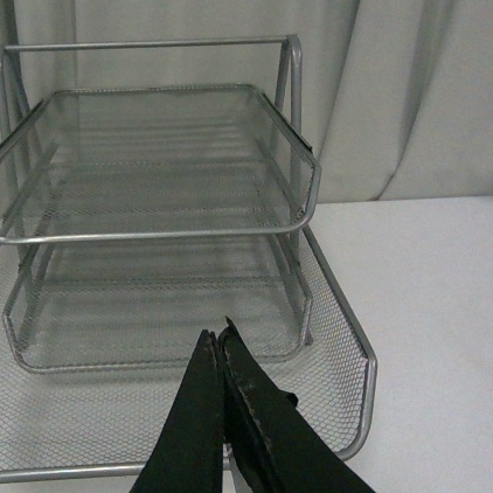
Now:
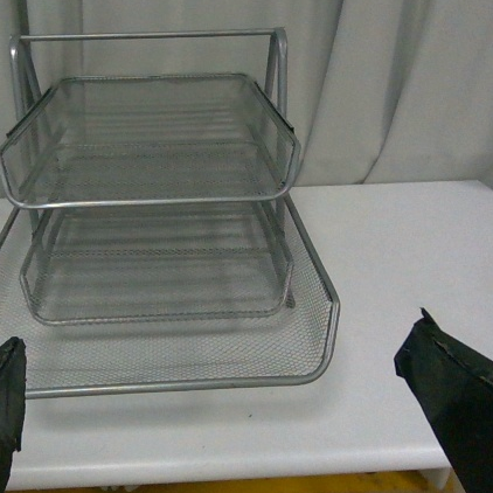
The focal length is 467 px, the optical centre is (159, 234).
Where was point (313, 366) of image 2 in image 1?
[347, 439]
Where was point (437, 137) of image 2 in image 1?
[459, 151]
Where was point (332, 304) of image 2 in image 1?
[367, 362]
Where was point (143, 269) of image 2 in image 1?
[142, 300]
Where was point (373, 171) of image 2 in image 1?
[390, 186]
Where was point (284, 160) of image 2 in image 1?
[300, 182]
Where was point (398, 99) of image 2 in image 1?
[418, 111]
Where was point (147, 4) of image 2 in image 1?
[146, 10]
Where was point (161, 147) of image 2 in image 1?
[162, 164]
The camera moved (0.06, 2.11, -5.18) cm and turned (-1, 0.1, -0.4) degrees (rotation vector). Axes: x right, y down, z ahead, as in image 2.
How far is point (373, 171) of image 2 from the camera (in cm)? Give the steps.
Match in image 1: (390, 186)
Lens distortion: small
Corrected for the turn = (390, 186) rotated by (1, -0.1, 0.4) degrees = (390, 179)
Parallax in x = 390 - 373 = 17 px
Pixels from centre = 390 - 159 = 231 px
Depth = (focal length · move right - pixels from centre · move ahead) / parallax = (467 · 0.06 - 231 · (-5.18)) / 17 = (28.02 - (-1196.58)) / 17 = 1224.6 / 17 = 72.0 cm
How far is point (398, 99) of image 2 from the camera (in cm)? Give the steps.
Match in image 1: (418, 111)
Lens distortion: small
Corrected for the turn = (418, 111) rotated by (1, -0.1, 0.4) degrees = (419, 104)
Parallax in x = 419 - 398 = 21 px
Pixels from centre = 419 - 159 = 260 px
Depth = (focal length · move right - pixels from centre · move ahead) / parallax = (467 · 0.06 - 260 · (-5.18)) / 21 = (28.02 - (-1346.8)) / 21 = 1374.82 / 21 = 65.5 cm
